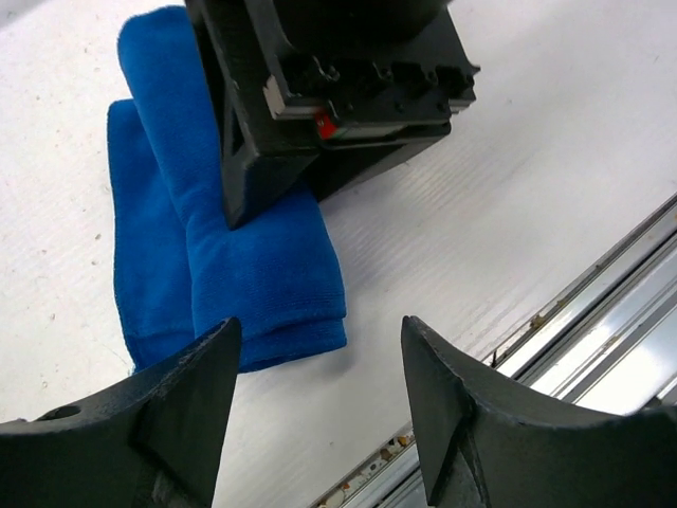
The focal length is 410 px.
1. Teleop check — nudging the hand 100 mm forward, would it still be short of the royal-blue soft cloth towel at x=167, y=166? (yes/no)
No
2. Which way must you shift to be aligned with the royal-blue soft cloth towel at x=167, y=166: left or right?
left
